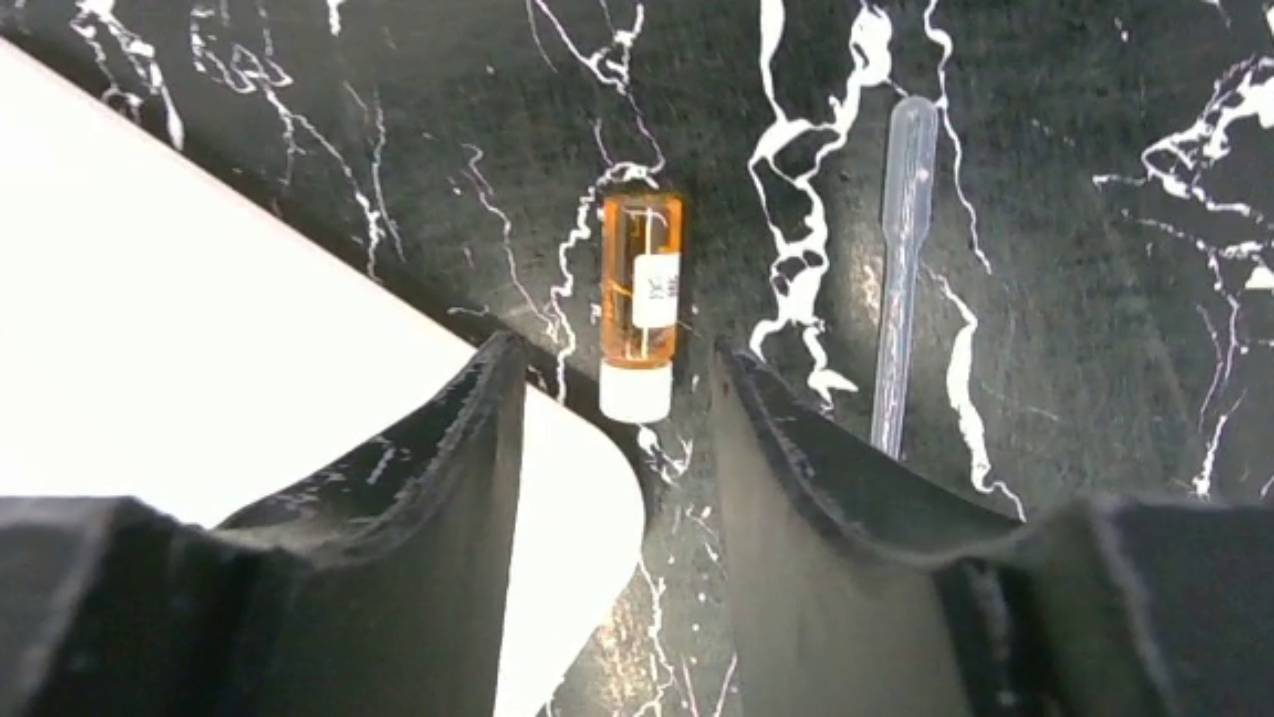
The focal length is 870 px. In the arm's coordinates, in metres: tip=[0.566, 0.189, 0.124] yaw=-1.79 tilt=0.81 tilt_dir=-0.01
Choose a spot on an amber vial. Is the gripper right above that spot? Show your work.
Amber vial: pixel (638, 217)
Going straight down, the gripper lands at: (704, 285)
Error right in the image ≈ -0.016 m
Error up in the image ≈ 0.021 m
Image right, in the arm's axes = (cos(yaw), sin(yaw)) = (cos(-1.79), sin(-1.79)) = (-0.217, -0.976)
Image up, in the arm's axes = (-sin(yaw), cos(yaw)) = (0.976, -0.217)
Move = error right * image right + error up * image up = -0.016 * (-0.217, -0.976) + 0.021 * (0.976, -0.217) = (0.024, 0.011) m
Target = tip + move = (0.566, 0.189) + (0.024, 0.011) = (0.590, 0.200) m
Distance to move = sqrt(0.024^2 + 0.011^2) = 0.026 m
Lined up (within 0.02 m)? 0.026 >= 0.02, so no
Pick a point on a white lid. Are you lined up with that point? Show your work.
White lid: pixel (633, 395)
Going straight down, the gripper lands at: (704, 285)
Error right in the image ≈ -0.017 m
Error up in the image ≈ -0.028 m
Image right, in the arm's axes = (cos(yaw), sin(yaw)) = (cos(-1.79), sin(-1.79)) = (-0.217, -0.976)
Image up, in the arm's axes = (-sin(yaw), cos(yaw)) = (0.976, -0.217)
Move = error right * image right + error up * image up = -0.017 * (-0.217, -0.976) + (-0.028) * (0.976, -0.217) = (-0.024, 0.023) m
Target = tip + move = (0.566, 0.189) + (-0.024, 0.023) = (0.542, 0.212) m
Distance to move = sqrt((-0.024)^2 + 0.023^2) = 0.033 m
Lined up (within 0.02 m)? 0.033 >= 0.02, so no
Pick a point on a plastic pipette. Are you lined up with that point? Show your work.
Plastic pipette: pixel (914, 118)
Going straight down, the gripper lands at: (704, 285)
Error right in the image ≈ 0.058 m
Error up in the image ≈ 0.048 m
Image right, in the arm's axes = (cos(yaw), sin(yaw)) = (cos(-1.79), sin(-1.79)) = (-0.217, -0.976)
Image up, in the arm's axes = (-sin(yaw), cos(yaw)) = (0.976, -0.217)
Move = error right * image right + error up * image up = 0.058 * (-0.217, -0.976) + 0.048 * (0.976, -0.217) = (0.034, -0.067) m
Target = tip + move = (0.566, 0.189) + (0.034, -0.067) = (0.600, 0.122) m
Distance to move = sqrt(0.034^2 + (-0.067)^2) = 0.075 m
Lined up (within 0.02 m)? 0.075 >= 0.02, so no
